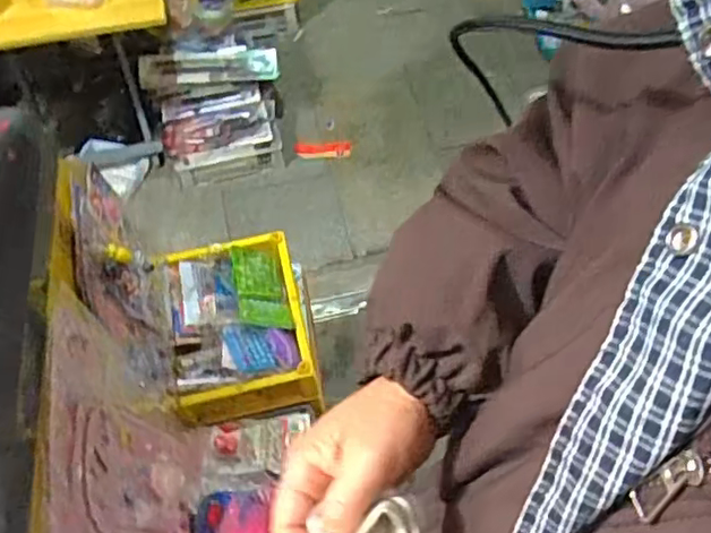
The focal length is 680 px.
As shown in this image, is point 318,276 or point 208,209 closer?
point 318,276

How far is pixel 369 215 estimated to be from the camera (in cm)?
199.4

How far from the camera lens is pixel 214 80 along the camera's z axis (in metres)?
1.78

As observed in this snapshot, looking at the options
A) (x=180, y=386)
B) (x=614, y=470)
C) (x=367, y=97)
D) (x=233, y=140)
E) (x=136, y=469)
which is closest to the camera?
(x=614, y=470)

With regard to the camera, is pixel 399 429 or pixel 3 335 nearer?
pixel 399 429

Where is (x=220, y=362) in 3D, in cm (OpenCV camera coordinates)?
(-20.8, 15.0, 107.0)

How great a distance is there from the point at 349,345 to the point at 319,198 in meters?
0.54

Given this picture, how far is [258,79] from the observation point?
179.5 centimetres

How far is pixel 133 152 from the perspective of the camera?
1850 millimetres

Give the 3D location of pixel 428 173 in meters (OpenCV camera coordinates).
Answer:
(0.214, -0.270, 2.003)

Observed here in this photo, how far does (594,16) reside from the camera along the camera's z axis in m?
1.89

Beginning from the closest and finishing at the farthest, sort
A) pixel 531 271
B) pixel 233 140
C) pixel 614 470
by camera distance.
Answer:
pixel 614 470, pixel 531 271, pixel 233 140

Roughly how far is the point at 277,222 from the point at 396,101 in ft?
1.61

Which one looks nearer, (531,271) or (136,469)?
(531,271)

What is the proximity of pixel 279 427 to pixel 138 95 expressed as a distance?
3.429ft

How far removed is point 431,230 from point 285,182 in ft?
4.93

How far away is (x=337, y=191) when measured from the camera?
1.93m

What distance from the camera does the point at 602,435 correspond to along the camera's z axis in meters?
0.22

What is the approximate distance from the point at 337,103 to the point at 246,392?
3.589 ft

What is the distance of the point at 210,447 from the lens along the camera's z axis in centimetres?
106.4

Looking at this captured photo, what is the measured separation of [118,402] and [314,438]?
18.02 inches

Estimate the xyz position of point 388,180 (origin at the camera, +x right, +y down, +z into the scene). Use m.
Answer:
(0.097, -0.246, 1.978)

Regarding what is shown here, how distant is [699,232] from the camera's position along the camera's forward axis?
210 mm
